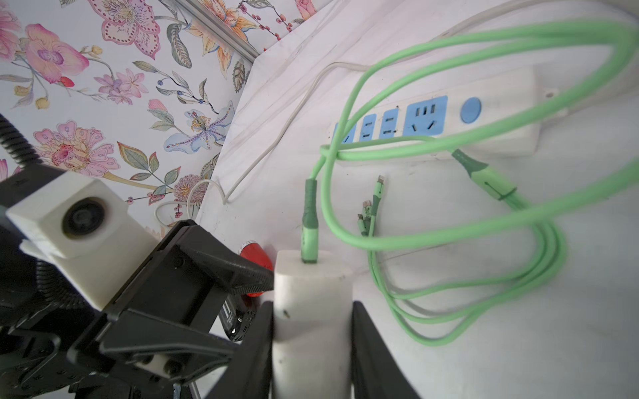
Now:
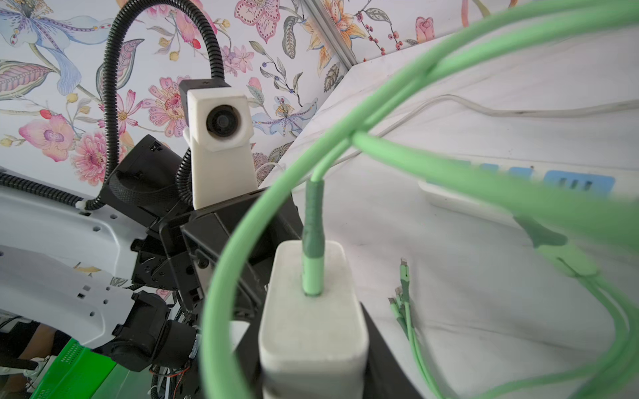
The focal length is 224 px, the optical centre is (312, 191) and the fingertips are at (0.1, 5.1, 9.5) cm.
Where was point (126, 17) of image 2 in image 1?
out of view
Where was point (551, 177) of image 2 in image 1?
[410, 110]
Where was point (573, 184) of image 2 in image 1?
[424, 111]
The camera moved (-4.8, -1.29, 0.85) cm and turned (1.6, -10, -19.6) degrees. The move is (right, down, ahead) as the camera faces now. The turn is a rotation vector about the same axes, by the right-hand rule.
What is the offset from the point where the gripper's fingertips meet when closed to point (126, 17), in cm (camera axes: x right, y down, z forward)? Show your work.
Same point in image 1: out of view, so can't triangulate
Depth ≈ 14.0 cm
Right of the camera ≈ -11.7 cm
Down from the camera ≈ -10.2 cm
Offset = (right, down, depth) - fingertips = (-11.7, -10.2, 14.0) - (0.1, 5.1, 9.5) = (-11.8, -15.3, 4.5) cm
Is that point where the fingertips would close? no
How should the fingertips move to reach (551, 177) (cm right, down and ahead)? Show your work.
Same point in image 1: (410, 110)
Lens distortion: small
Corrected for the turn = (410, 110) rotated by (-1.6, 10, 19.6) degrees = (483, 157)
Parallax in x = 483 - 551 = -68 px
Pixels from centre = 483 - 312 = 171 px
Depth = (focal length · move right - pixels from centre · move ahead) / parallax = (224 · (-4.8) - 171 · 0.85) / (-68) = (-1075.2 - 145.35) / (-68) = -1220.55 / (-68) = 17.9 cm
Right of the camera ≈ 19.2 cm
Down from the camera ≈ -1.0 cm
Offset = (right, down, depth) - fingertips = (19.2, -1.0, 17.9) - (0.1, 5.1, 9.5) = (19.1, -6.1, 8.4) cm
Is that point where the fingertips would close? no
